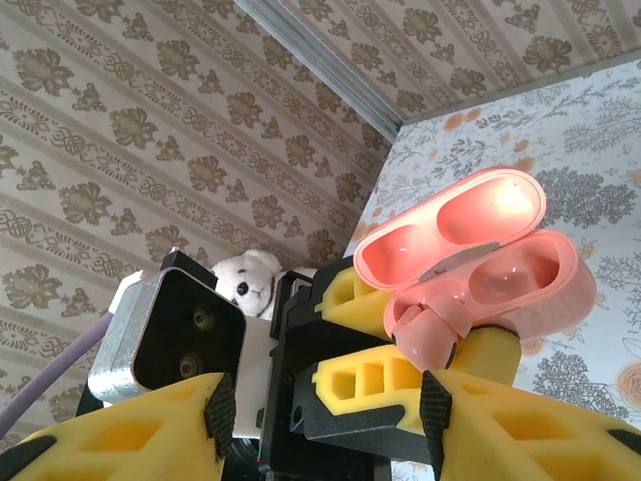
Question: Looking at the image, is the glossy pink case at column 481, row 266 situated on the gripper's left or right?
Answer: right

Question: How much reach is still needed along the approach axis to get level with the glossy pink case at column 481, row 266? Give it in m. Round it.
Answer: 0.03 m

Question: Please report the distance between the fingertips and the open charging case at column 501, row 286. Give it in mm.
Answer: 57 mm

